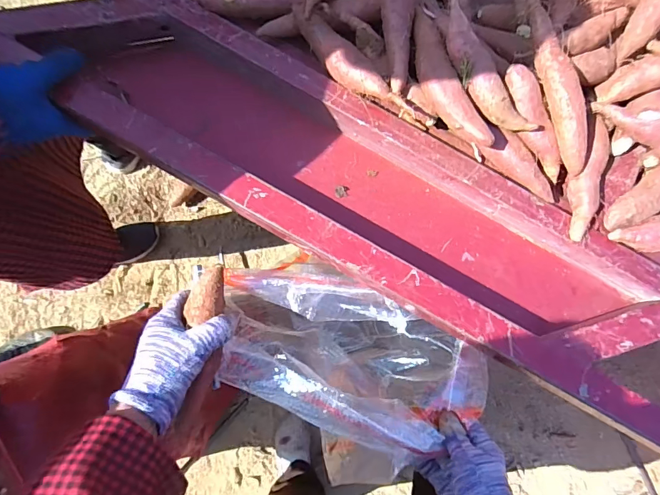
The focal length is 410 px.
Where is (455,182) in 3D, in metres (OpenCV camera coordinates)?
(0.154, -0.079, 0.490)

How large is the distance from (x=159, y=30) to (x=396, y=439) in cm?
56.5

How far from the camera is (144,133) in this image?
478 millimetres

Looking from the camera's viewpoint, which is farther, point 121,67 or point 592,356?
point 121,67

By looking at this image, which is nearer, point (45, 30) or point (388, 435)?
point (388, 435)

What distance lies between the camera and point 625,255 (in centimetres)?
47.2

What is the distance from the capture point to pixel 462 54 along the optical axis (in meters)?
0.449

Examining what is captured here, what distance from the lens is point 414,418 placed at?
0.434 meters

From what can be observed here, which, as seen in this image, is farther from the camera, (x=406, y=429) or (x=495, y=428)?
(x=495, y=428)

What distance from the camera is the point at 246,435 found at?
3.852 ft

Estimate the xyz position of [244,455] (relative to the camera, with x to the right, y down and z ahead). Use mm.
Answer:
(-237, 587, 1175)

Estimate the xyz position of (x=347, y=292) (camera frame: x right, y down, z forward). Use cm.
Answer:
(2.3, 5.6, 50.3)

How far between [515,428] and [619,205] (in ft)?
3.246

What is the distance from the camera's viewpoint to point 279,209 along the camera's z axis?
458mm

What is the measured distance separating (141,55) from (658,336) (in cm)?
72.0

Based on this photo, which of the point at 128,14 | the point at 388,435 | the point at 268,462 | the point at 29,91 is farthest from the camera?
the point at 268,462

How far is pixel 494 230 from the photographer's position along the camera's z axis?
512 millimetres

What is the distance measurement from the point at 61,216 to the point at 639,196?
793mm

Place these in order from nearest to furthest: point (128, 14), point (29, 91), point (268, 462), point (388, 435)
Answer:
point (388, 435)
point (29, 91)
point (128, 14)
point (268, 462)

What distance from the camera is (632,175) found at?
0.498m

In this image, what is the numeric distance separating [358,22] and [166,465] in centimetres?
50.8

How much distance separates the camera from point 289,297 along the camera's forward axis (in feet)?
1.521

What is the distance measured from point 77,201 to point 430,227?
0.560 m
